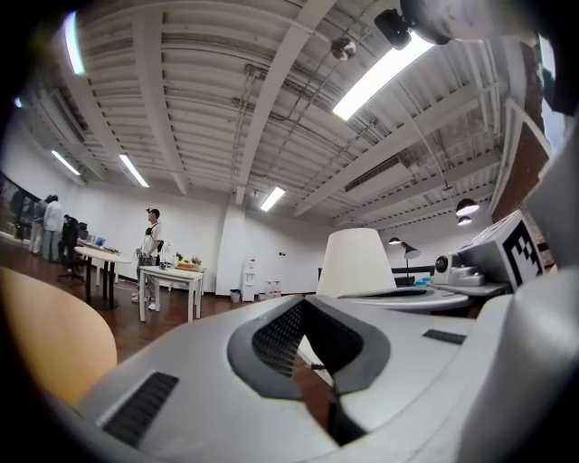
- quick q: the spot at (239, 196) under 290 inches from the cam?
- yes
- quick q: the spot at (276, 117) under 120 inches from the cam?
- yes
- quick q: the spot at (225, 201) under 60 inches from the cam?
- no
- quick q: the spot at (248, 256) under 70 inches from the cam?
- no
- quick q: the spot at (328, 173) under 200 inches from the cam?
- yes
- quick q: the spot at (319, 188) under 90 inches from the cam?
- no
